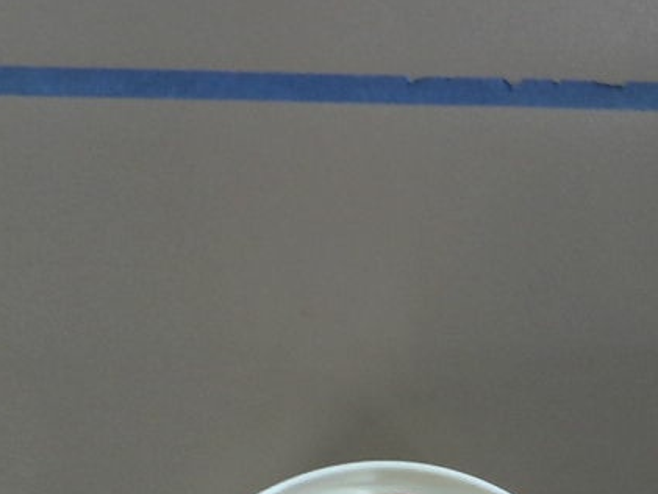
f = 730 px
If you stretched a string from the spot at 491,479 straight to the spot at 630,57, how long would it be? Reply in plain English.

5.6in or so.

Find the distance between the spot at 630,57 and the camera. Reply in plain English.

Roughly 9.4in from the viewpoint.

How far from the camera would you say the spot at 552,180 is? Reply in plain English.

Somewhere near 9.1in.

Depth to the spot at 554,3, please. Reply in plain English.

Approximately 9.5in.

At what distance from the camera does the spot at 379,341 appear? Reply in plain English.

Maybe 8.6in.

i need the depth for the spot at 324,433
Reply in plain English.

8.4in or so.

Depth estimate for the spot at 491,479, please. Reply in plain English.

The depth is 8.4in.

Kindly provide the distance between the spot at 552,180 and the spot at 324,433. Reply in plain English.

Around 4.2in, point to point.

